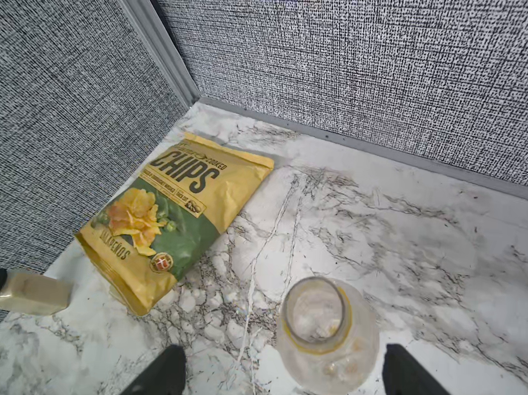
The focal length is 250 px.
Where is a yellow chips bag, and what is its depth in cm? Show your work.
Pixel: (155, 229)
Edge pixels: (140, 174), (210, 244)
Span in the image = √((210 − 140)² + (244 − 174)²) = 99 px
Actual span ≈ 15.1 cm
Depth = focal length × actual span / span in the image = 250 × 15.1 / 99 = 38.1 cm
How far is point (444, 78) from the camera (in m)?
0.33
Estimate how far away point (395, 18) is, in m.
0.31
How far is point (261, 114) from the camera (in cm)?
54.4
